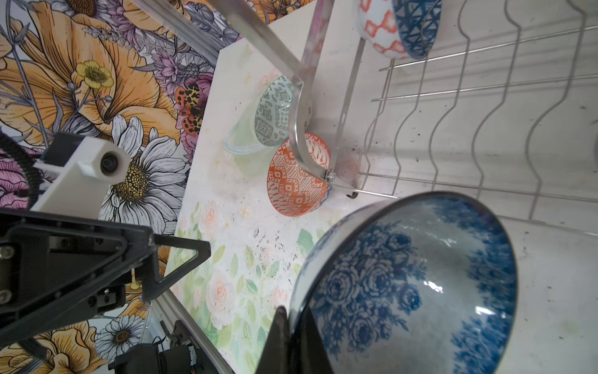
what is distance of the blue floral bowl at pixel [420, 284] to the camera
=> 0.134 meters.
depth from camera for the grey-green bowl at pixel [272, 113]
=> 0.399 meters.
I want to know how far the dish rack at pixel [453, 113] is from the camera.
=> 0.241 meters.
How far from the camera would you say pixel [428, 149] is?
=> 0.251 meters.
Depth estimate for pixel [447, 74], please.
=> 0.252 meters.
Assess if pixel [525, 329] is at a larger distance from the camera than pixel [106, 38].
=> No.
